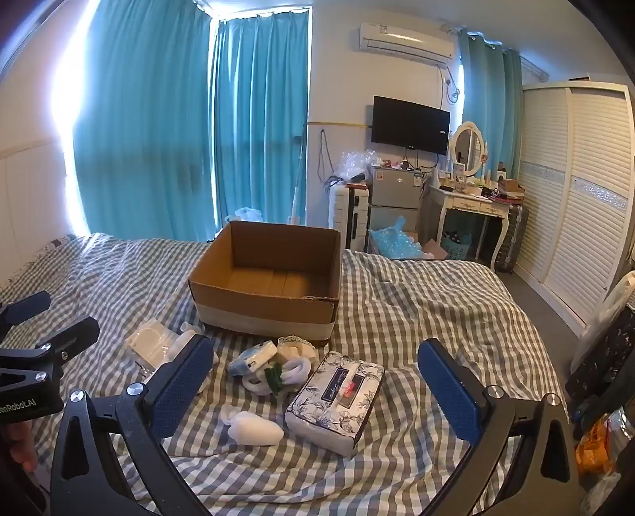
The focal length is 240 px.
Which one is closer to the lens, the empty open cardboard box at pixel 269,302 or the dressing table at pixel 472,206, in this image?
the empty open cardboard box

Which one is closer to the lens, the small fridge at pixel 394,198 or the light blue packet at pixel 252,357, in this image?
the light blue packet

Which one is closer to the lens, pixel 458,311 or the floral tissue pack at pixel 335,401, in this image?
the floral tissue pack at pixel 335,401

Which one is closer to the lens, pixel 227,443 or pixel 132,157, in this image?
pixel 227,443

Which one is closer to the lens, pixel 270,409 or pixel 331,58, in this image?
pixel 270,409

Which one is closer to the lens, pixel 332,83 or pixel 381,405, in this image?
pixel 381,405

I'd like to know the distance between the empty open cardboard box at pixel 269,302 and the light blue packet at pixel 252,357.
about 76 millimetres

Measure how far the floral tissue pack at pixel 335,401 and the small fridge at pixel 394,198 are from each other.
about 1755 millimetres

